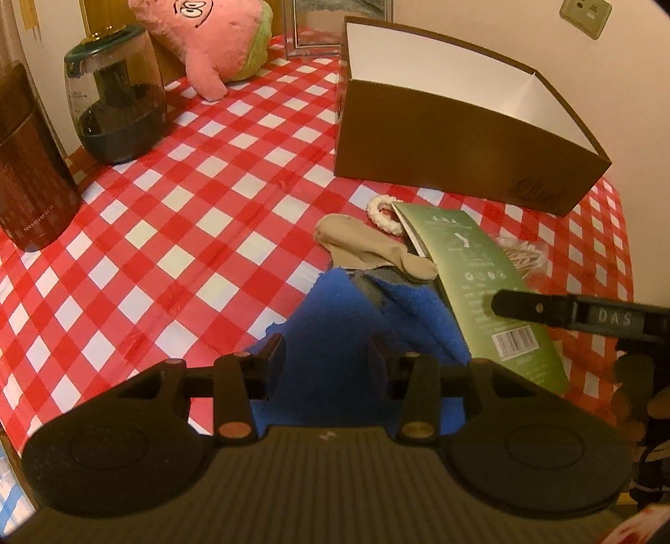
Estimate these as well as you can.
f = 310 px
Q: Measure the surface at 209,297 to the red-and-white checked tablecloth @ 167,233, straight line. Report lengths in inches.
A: 3.3
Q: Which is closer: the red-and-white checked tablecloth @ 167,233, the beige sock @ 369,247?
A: beige sock
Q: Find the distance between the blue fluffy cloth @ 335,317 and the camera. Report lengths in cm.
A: 18.8
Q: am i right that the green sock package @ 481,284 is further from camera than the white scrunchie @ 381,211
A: No.
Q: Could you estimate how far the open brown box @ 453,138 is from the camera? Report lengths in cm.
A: 26.8
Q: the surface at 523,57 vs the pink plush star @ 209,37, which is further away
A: surface at 523,57
